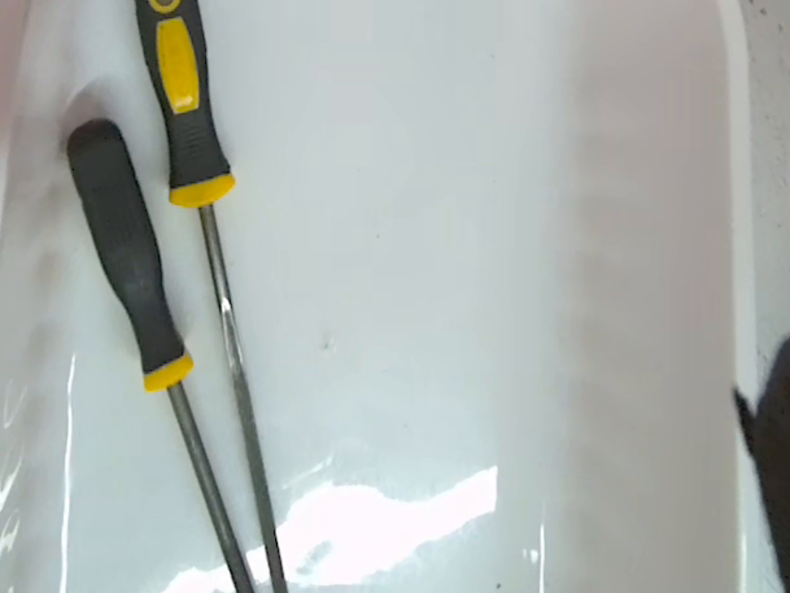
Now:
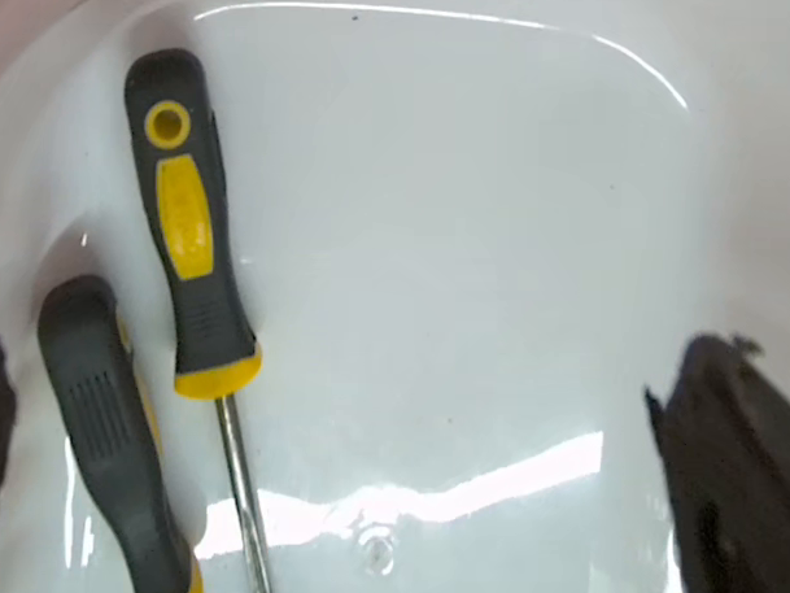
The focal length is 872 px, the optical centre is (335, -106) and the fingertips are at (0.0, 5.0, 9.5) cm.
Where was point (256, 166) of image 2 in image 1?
[226, 42]
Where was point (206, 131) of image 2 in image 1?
[192, 5]
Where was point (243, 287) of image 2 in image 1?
[219, 128]
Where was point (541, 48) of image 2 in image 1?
out of view
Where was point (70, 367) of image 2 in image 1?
[95, 174]
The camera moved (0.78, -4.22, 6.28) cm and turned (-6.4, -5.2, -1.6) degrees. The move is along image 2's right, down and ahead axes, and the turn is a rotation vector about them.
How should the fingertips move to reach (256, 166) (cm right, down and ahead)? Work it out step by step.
In image 1: (226, 42)
Lens distortion: small
Without the rotation = (226, 42) rotated by (6.4, 5.2, 1.6) degrees = (304, -59)
Disparity in y = -59 - 166 = -225 px
Pixels from centre = -59 - (-106) = 47 px
Depth = (focal length · move down - pixels from centre · move ahead) / disparity = (872 · (-4.22) - 47 · 6.28) / (-225) = (-3679.84 - 295.16) / (-225) = -3975 / (-225) = 17.7 cm
Right of the camera ≈ -1.6 cm
Down from the camera ≈ 5.2 cm
From the fingertips = (right, down, depth) - fingertips = (-1.6, 5.2, 17.7) - (0.0, 5.0, 9.5) = (-1.6, 0.2, 8.2) cm
Would the fingertips close on that exact spot? no
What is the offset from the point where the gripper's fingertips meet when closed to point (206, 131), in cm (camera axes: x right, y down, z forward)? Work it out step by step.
In image 1: (192, 5)
Lens distortion: small
Without the rotation = (192, 5) rotated by (6.4, 5.2, 1.6) degrees = (272, -97)
Disparity in y = -97 - 131 = -228 px
Pixels from centre = -97 - (-106) = 9 px
Depth = (focal length · move down - pixels from centre · move ahead) / disparity = (872 · (-4.22) - 9 · 6.28) / (-228) = (-3679.84 - 56.52) / (-228) = -3736.36 / (-228) = 16.4 cm
Right of the camera ≈ -2.4 cm
Down from the camera ≈ 4.2 cm
From the fingertips = (right, down, depth) - fingertips = (-2.4, 4.2, 16.4) - (0.0, 5.0, 9.5) = (-2.4, -0.8, 6.9) cm
Would the fingertips close on that exact spot? no
